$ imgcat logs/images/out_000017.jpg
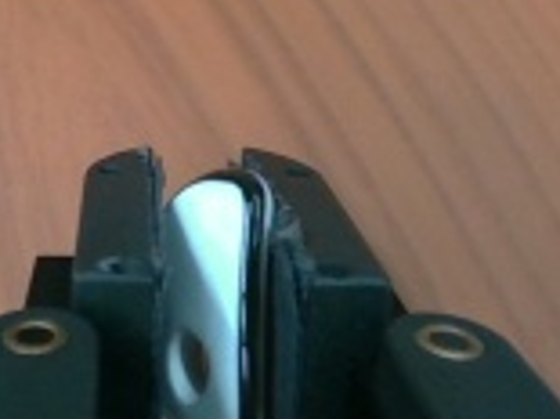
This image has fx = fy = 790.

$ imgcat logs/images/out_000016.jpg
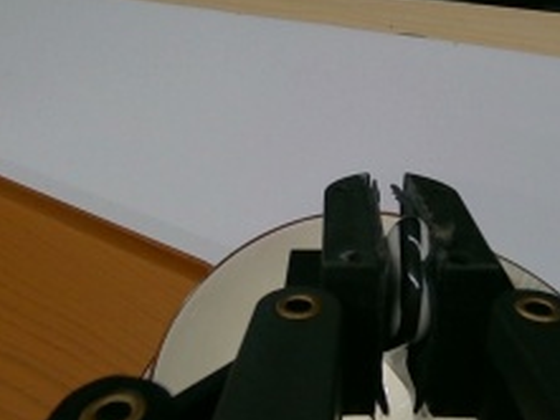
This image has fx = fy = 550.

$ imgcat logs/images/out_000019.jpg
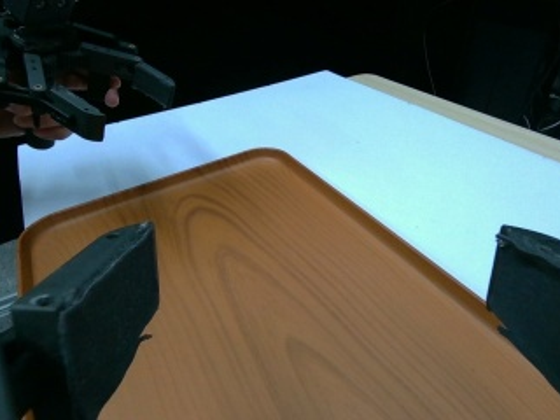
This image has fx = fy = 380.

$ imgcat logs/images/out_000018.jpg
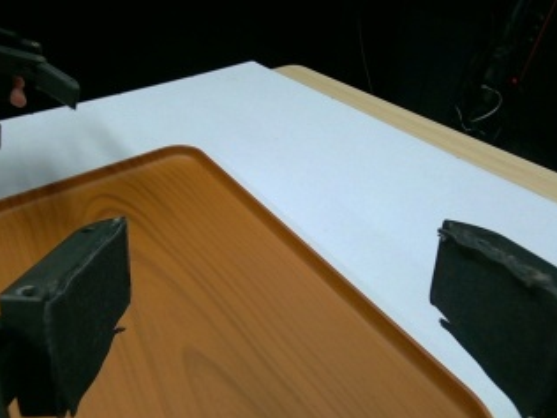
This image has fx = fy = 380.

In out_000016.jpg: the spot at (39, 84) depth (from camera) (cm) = 45.4
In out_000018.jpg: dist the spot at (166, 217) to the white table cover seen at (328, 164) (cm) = 18.1
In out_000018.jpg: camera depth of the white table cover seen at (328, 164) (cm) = 41.5
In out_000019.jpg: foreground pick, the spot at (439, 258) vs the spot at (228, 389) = spot at (228, 389)
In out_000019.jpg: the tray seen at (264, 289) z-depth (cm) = 27.7
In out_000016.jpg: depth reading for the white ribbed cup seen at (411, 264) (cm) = 8.7
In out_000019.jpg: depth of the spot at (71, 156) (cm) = 47.1
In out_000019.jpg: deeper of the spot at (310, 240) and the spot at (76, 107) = spot at (310, 240)
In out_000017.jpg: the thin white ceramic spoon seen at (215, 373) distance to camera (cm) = 8.4
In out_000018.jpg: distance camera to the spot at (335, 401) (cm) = 21.8
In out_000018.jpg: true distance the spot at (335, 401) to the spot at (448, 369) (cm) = 7.4
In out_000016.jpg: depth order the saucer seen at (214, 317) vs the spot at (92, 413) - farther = saucer seen at (214, 317)
